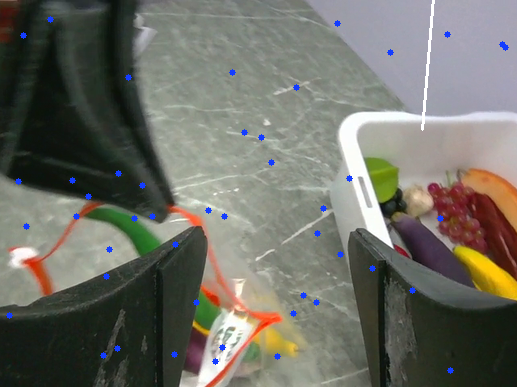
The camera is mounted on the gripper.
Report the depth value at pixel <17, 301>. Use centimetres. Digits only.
40.2

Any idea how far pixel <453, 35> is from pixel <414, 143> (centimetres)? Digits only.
20.8

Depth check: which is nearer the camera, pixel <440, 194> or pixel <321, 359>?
pixel <321, 359>

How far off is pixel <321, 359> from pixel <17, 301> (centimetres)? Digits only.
34.7

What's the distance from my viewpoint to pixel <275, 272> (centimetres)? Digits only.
46.0

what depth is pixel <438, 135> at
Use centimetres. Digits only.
46.5

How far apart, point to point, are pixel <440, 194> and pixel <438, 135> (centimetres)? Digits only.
9.9

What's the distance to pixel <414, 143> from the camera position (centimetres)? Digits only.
47.2

